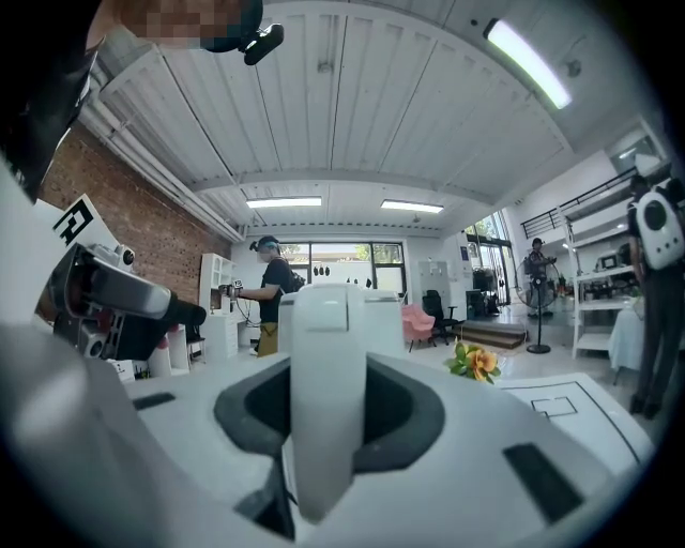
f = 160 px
The distance from the camera to the spot at pixel column 461, row 237 is 13.6ft.
For the spot at pixel column 414, row 303 versus the spot at pixel column 351, row 127, the deeper object is the spot at pixel column 414, row 303.
The estimated depth of the spot at pixel column 437, row 219 from the camera is 11.7ft.
Looking through the camera, the spot at pixel column 278, row 136 is about 4.9ft away.
Seen from the camera, the spot at pixel column 382, row 243 lies at a depth of 14.1ft.
The distance between the lens and the spot at pixel column 363, row 201 is 9.7ft.
